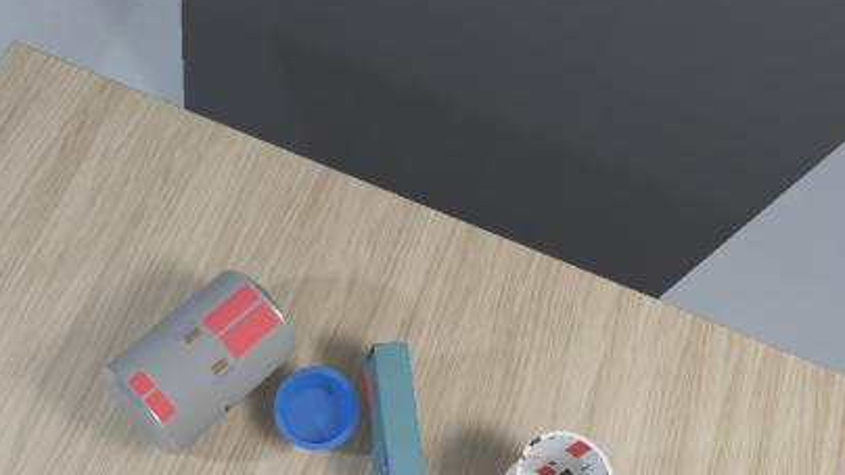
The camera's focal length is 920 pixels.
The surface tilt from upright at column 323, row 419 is 90°.
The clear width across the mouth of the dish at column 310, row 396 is 2 in.
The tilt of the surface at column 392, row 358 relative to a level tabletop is 0°.
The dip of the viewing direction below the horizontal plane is 61°.
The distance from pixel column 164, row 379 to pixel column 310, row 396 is 5 in.
